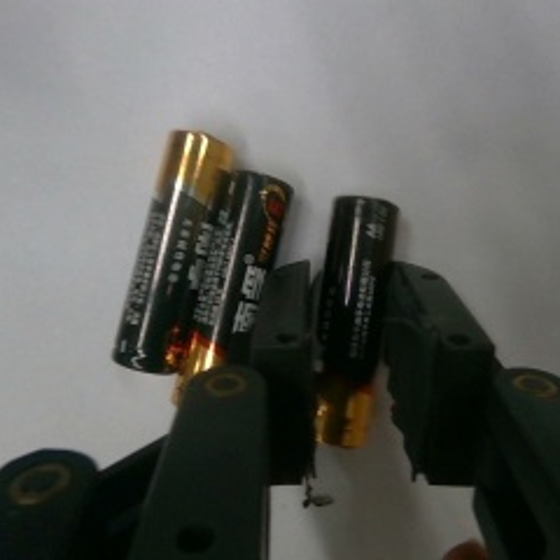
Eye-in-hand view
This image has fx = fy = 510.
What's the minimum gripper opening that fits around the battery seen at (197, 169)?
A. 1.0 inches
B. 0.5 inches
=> B. 0.5 inches
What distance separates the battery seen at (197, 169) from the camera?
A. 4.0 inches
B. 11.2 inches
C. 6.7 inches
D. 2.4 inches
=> A. 4.0 inches
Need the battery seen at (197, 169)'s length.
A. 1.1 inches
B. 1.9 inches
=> B. 1.9 inches
